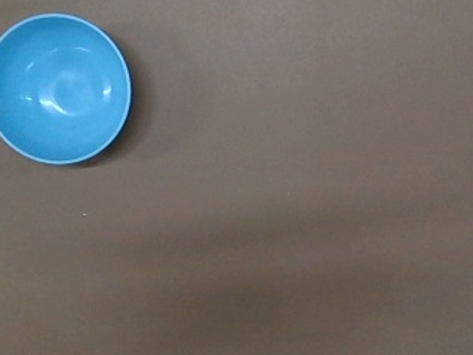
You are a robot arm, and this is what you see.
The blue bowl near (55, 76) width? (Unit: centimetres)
13.4 cm
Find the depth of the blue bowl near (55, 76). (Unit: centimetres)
54.8 cm
